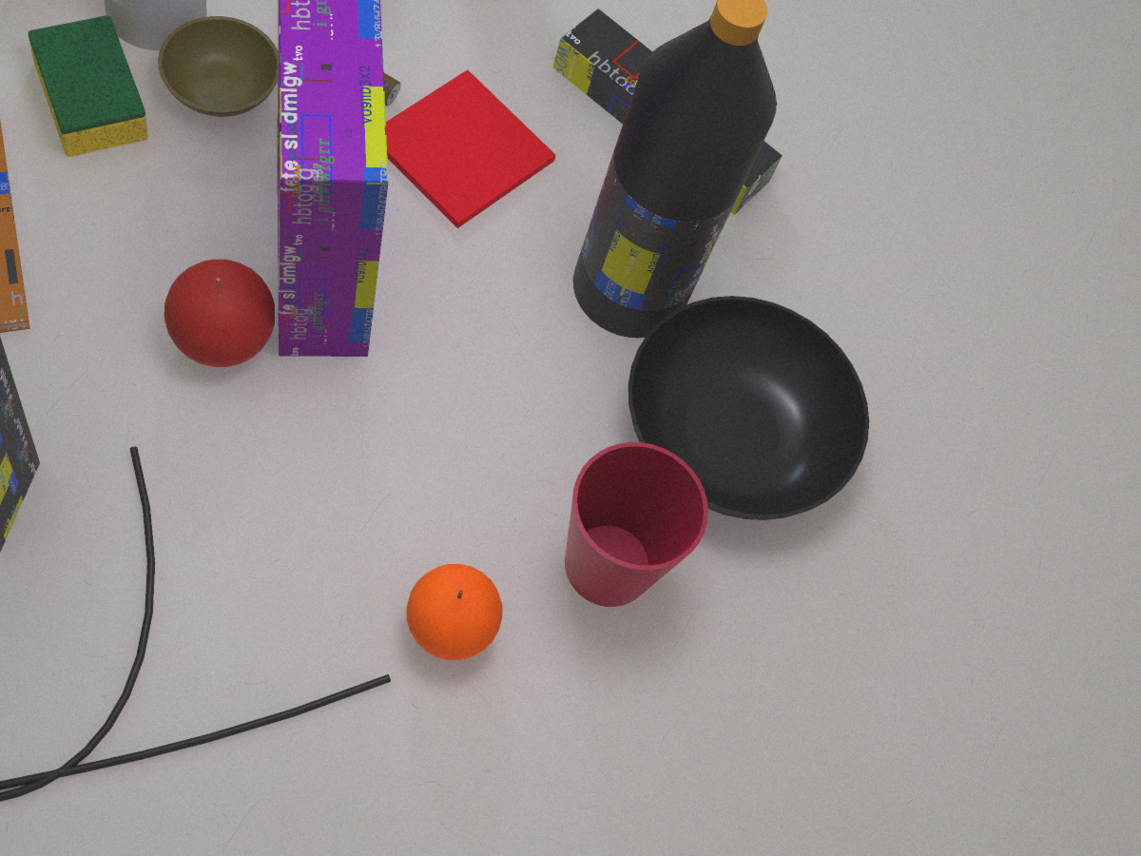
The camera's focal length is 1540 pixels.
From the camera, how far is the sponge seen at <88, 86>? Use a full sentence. The image puts the sponge seen at <88, 86> at a depth of 111.5cm.
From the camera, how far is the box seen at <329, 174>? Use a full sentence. The image puts the box seen at <329, 174> at a depth of 90.1cm.
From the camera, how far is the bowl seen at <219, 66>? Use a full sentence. The image puts the bowl seen at <219, 66> at a depth of 117.9cm.
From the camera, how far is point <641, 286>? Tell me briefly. The image puts point <641, 286> at a depth of 107.8cm.
